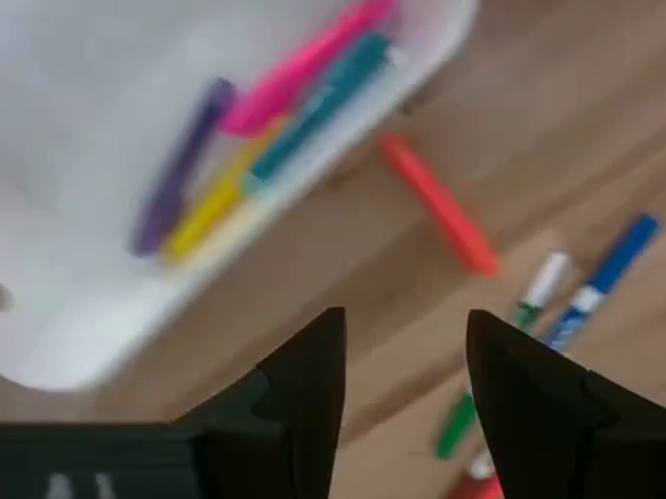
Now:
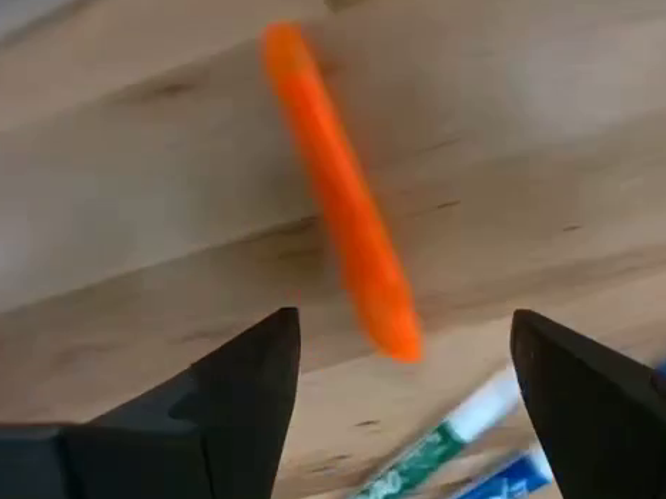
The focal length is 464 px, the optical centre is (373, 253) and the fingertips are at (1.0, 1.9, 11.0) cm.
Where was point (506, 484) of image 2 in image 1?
[567, 323]
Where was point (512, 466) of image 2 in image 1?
[568, 312]
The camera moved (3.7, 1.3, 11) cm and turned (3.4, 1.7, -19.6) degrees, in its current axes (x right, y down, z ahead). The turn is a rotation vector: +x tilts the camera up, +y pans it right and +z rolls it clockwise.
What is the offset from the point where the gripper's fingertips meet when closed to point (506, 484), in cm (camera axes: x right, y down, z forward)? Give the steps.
Same point in image 1: (567, 323)
Lens distortion: small
Corrected for the turn = (567, 323) rotated by (-3.4, -1.7, 19.6) degrees = (515, 409)
Disparity in y = 409 − 484 = -75 px
Pixels from centre = 409 − 253 = 156 px
Depth = (focal length × move down − pixels from centre × move ahead) ÷ disparity = (464 × 1.3 − 156 × 11) ÷ (-75) = (603.2 − 1716) ÷ (-75) = -1112.8 ÷ (-75) = 14.8 cm
Right of the camera = (x − centre x) × depth ÷ focal length = (506 − 373) × 14.8 ÷ 464 = 4.2 cm
Down from the camera = (y − centre y) × depth ÷ focal length = (484 − 253) × 14.8 ÷ 464 = 7.4 cm
From the fingertips = (right, down, depth) − fingertips = (4.2, 7.4, 14.8) − (1.0, 1.9, 11.0) = (3.2, 5.5, 3.8) cm
Between the fingers? no
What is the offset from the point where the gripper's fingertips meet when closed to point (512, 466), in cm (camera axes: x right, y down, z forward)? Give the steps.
Same point in image 1: (568, 312)
Lens distortion: small
Corrected for the turn = (568, 312) rotated by (-3.4, -1.7, 19.6) degrees = (519, 399)
Disparity in y = 399 − 466 = -67 px
Pixels from centre = 399 − 253 = 146 px
Depth = (focal length × move down − pixels from centre × move ahead) ÷ disparity = (464 × 1.3 − 146 × 11) ÷ (-67) = (603.2 − 1606) ÷ (-67) = -1002.8 ÷ (-67) = 15.0 cm
Right of the camera = (x − centre x) × depth ÷ focal length = (512 − 373) × 15.0 ÷ 464 = 4.5 cm
Down from the camera = (y − centre y) × depth ÷ focal length = (466 − 253) × 15.0 ÷ 464 = 6.9 cm
From the fingertips = (right, down, depth) − fingertips = (4.5, 6.9, 15.0) − (1.0, 1.9, 11.0) = (3.5, 5.0, 4.0) cm
Between the fingers? no
